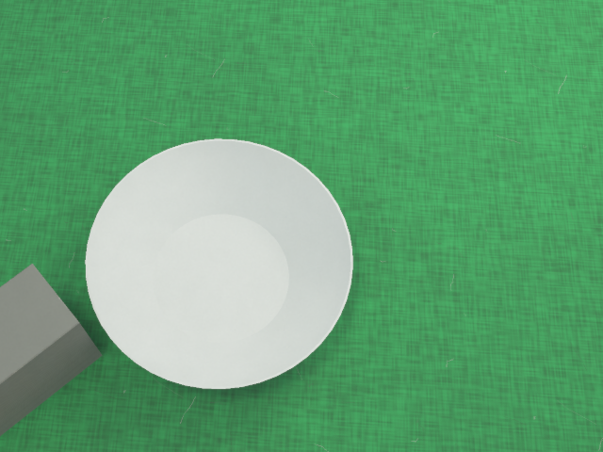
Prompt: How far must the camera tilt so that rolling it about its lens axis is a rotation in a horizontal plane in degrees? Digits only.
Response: 24

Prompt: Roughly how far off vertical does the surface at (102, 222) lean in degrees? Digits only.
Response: 35

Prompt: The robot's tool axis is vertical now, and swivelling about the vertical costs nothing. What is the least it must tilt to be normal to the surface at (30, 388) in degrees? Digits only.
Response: 90

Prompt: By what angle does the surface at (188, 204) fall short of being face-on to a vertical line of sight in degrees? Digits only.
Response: 42

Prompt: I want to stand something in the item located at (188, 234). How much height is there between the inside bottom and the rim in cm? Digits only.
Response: 5

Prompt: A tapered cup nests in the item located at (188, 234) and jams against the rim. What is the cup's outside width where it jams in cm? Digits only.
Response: 20

